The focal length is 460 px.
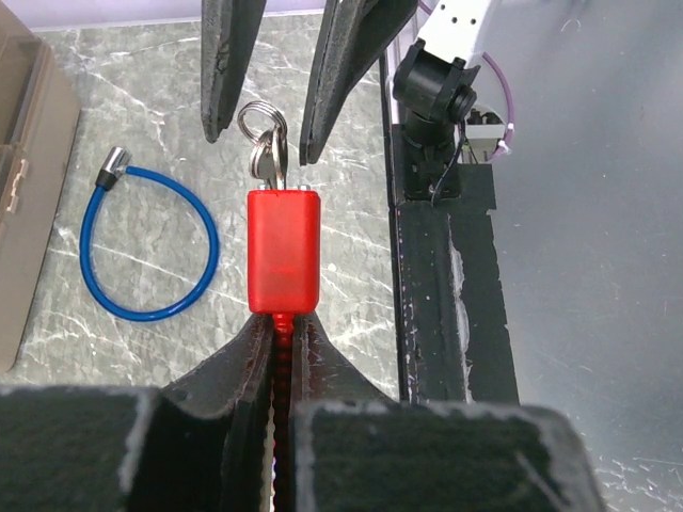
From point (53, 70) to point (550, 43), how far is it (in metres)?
0.694

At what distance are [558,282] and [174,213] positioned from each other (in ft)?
1.593

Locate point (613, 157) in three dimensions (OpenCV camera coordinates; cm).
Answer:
(35.0, -12.8, 61.7)

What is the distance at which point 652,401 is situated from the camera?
0.508 m

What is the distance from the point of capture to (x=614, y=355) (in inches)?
20.71

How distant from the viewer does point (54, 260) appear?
1.891 feet

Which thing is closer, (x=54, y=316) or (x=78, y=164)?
(x=54, y=316)

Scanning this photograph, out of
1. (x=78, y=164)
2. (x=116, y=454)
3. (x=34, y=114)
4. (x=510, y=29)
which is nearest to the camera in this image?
(x=116, y=454)

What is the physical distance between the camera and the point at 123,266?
1.880 ft

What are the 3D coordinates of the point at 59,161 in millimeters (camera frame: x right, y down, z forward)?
(-386, -129, 601)

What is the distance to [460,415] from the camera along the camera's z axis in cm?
3.4

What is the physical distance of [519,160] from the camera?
0.617m

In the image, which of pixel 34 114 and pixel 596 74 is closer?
pixel 34 114

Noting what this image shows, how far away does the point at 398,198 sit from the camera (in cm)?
59.8

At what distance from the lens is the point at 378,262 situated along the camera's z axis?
0.571 metres

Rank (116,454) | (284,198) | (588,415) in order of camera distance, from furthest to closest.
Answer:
(588,415) > (284,198) > (116,454)

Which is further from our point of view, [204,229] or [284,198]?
[204,229]

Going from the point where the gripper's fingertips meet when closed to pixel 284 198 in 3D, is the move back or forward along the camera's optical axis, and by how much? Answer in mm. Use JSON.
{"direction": "back", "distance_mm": 37}

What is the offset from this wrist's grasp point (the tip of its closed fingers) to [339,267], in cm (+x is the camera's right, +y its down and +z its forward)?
(1.4, -0.5, 42.1)

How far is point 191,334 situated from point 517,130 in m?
0.498

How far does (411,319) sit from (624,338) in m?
0.236

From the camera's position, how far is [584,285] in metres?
0.555

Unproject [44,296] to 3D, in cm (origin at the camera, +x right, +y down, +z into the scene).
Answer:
(-38.0, 5.1, 56.0)

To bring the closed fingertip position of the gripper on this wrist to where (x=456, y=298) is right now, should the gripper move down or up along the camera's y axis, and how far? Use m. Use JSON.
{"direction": "down", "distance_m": 0.031}

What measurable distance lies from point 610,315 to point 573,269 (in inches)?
2.52

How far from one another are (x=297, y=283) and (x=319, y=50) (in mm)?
59

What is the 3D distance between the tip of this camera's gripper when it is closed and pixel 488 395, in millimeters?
423
